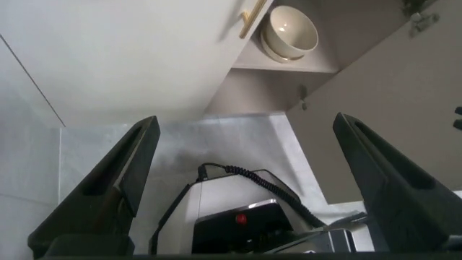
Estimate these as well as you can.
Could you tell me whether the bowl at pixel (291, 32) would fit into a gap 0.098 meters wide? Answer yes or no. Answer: no
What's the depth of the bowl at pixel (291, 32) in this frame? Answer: I'd say 64.2 centimeters.
